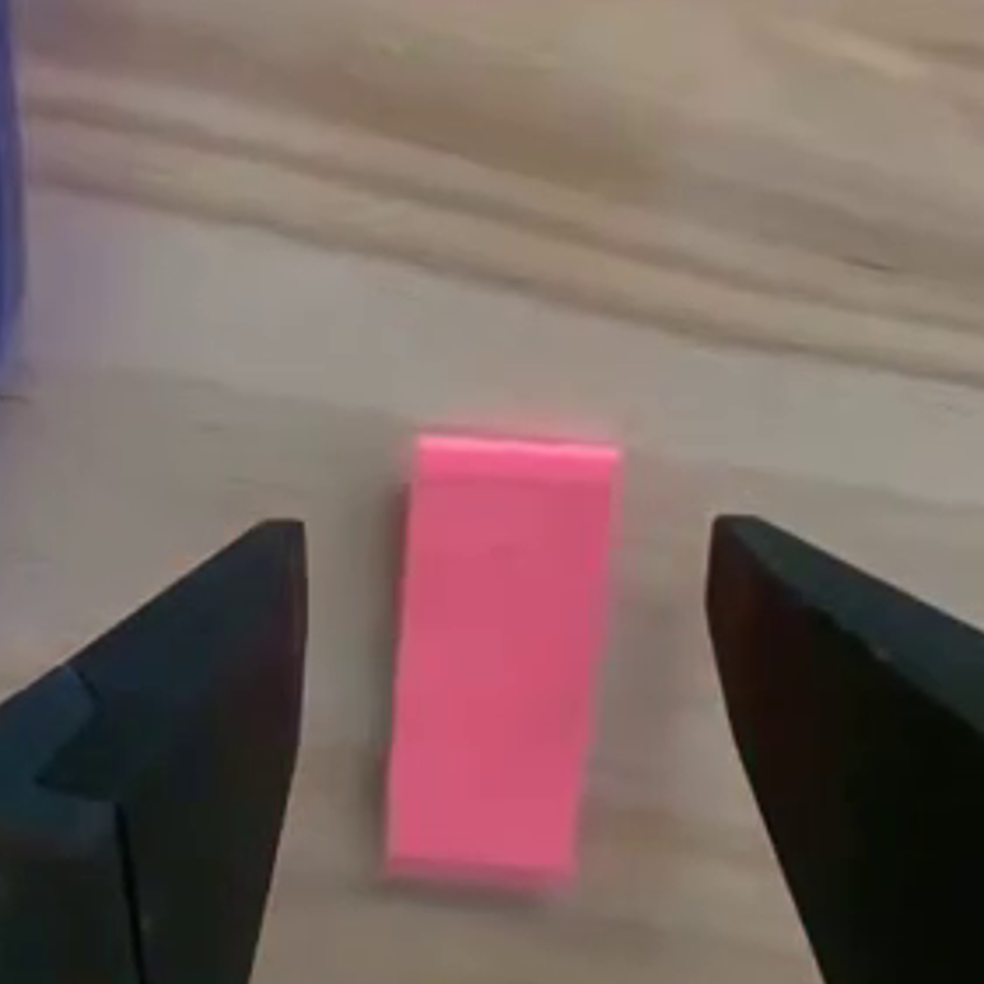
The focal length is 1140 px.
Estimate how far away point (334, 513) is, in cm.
11.7
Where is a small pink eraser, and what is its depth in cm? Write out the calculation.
Position in the image: (506, 660)
Edge pixels: (397, 654), (595, 671)
Size in the image = √((595 - 397)² + (671 - 654)²) = 199 px
True size ≈ 2.0 cm
Distance from the camera = focal length · true size / size in the image = 1140 · 2.0 / 199 = 11.5 cm
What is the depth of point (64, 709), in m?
0.066
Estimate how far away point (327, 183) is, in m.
0.112
